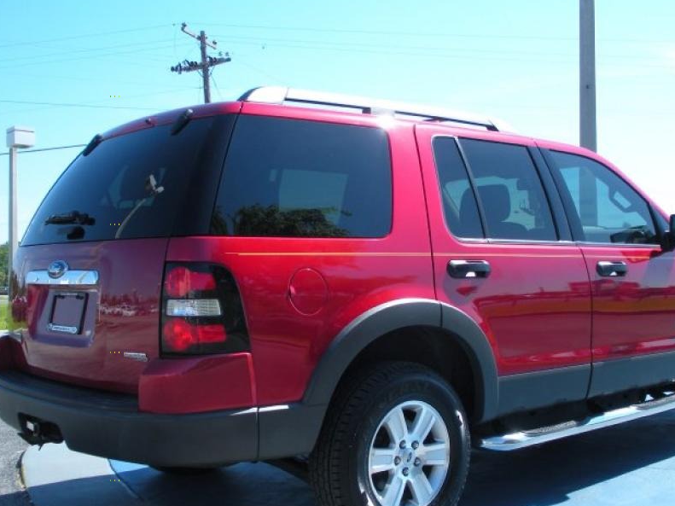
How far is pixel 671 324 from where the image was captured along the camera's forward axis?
4837 mm

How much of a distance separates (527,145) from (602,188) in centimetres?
75

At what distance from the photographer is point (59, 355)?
3596 mm

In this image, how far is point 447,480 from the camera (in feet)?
11.9

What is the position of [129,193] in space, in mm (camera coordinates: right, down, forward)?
(-938, -270, 3546)

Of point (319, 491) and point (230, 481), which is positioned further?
point (230, 481)

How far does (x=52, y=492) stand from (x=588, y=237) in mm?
3508

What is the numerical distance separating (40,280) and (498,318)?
2.24m

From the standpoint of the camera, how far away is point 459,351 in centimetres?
384

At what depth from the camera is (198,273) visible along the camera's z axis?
3015 millimetres

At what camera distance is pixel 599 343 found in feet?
14.3

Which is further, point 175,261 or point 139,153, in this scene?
point 139,153

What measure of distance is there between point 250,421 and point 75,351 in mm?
953

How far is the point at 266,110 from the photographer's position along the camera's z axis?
3414mm

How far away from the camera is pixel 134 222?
10.9ft

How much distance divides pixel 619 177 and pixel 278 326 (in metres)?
2.92

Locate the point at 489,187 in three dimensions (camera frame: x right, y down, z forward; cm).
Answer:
(82, -36, 416)

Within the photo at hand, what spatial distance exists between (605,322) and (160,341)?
8.53ft

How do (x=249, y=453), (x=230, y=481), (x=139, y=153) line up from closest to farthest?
(x=249, y=453) → (x=139, y=153) → (x=230, y=481)

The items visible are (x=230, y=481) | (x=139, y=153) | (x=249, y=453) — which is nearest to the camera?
(x=249, y=453)

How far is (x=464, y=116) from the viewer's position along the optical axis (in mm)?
4359

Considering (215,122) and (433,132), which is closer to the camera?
(215,122)

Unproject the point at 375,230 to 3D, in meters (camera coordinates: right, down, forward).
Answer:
(0.17, -0.10, 3.51)
